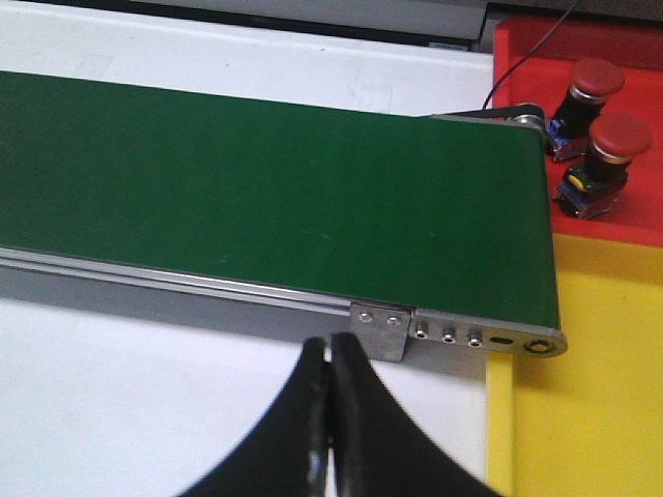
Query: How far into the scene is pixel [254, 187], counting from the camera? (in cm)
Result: Pixel [254, 187] has a depth from the camera of 32.3 centimetres.
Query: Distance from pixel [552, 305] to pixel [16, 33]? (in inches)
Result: Pixel [16, 33] and pixel [552, 305] sit about 23.0 inches from each other.
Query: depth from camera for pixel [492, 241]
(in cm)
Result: Pixel [492, 241] has a depth from the camera of 29.8 centimetres.
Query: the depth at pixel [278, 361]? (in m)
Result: In camera coordinates, pixel [278, 361] has a depth of 0.331 metres.
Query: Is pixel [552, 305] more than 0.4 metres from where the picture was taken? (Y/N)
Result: N
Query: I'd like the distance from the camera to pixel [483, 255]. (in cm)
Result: From the lens, pixel [483, 255] is about 29.2 centimetres away.
